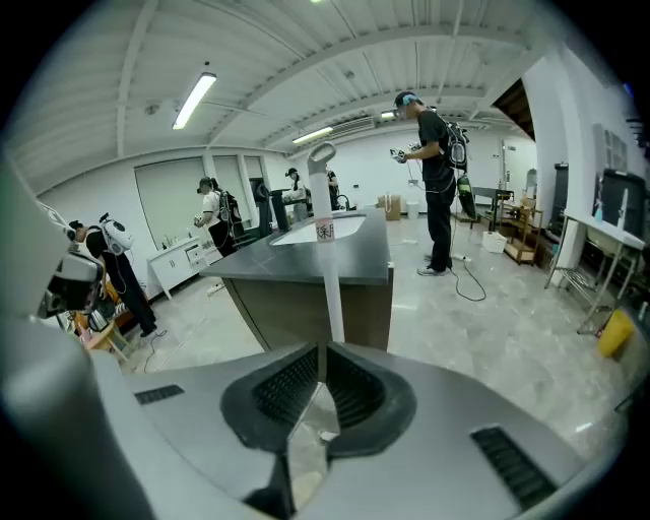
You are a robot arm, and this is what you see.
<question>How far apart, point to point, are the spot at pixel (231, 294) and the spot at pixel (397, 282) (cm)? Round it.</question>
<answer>~139 centimetres.</answer>
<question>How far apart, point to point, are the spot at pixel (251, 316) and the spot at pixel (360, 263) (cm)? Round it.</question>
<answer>~40 centimetres.</answer>
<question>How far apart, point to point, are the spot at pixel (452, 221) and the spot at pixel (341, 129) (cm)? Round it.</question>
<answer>~361 centimetres.</answer>
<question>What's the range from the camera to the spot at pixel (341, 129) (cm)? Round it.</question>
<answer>~330 centimetres.</answer>
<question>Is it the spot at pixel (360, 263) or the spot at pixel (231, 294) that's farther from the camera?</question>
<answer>The spot at pixel (231, 294).</answer>
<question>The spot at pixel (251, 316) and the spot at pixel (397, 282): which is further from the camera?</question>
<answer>The spot at pixel (397, 282).</answer>
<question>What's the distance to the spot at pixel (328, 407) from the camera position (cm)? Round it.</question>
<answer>~59 centimetres.</answer>
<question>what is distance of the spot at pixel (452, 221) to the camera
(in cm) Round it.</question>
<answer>~277 centimetres.</answer>
